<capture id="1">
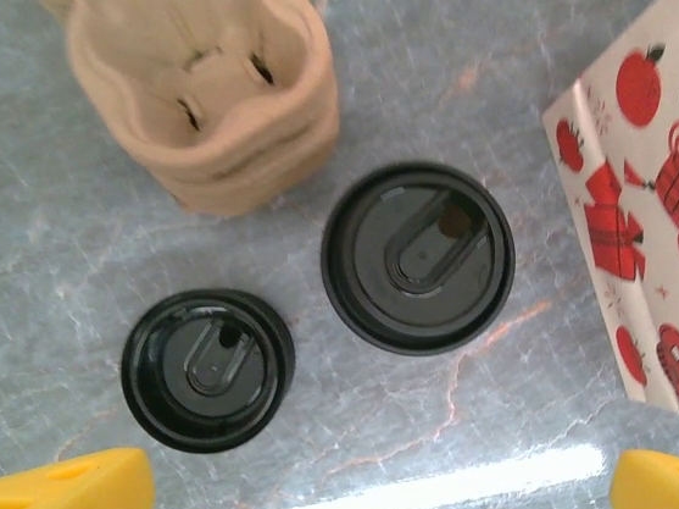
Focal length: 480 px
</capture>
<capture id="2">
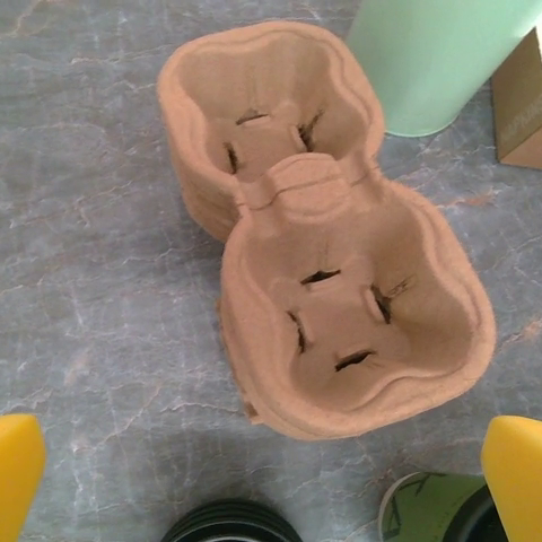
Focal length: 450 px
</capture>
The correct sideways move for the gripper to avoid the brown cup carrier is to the left.
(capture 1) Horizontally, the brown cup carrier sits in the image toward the left.
